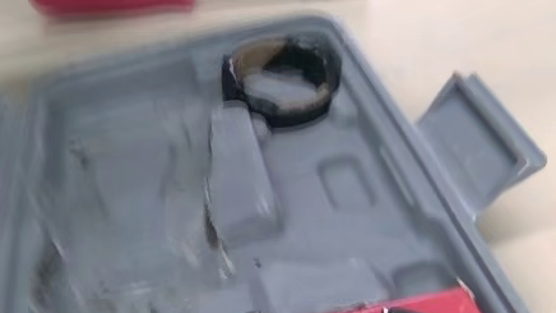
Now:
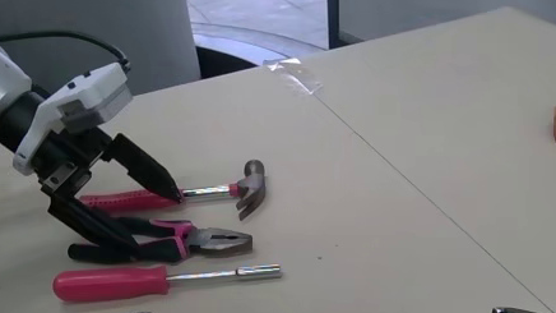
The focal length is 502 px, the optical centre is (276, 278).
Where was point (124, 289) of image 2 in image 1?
out of view
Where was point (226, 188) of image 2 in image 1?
out of view
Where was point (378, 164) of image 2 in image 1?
out of view
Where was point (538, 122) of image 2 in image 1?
out of view
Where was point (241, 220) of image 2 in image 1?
out of view
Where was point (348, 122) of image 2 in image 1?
out of view
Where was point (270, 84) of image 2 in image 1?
out of view
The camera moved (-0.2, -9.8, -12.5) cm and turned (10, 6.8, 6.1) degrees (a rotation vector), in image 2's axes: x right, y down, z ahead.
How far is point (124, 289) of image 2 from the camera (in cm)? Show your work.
Same point in image 1: out of view, so can't triangulate
Estimated depth ≈ 38.4 cm
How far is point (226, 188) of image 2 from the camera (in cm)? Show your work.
Same point in image 1: out of view, so can't triangulate
Estimated depth ≈ 47.9 cm
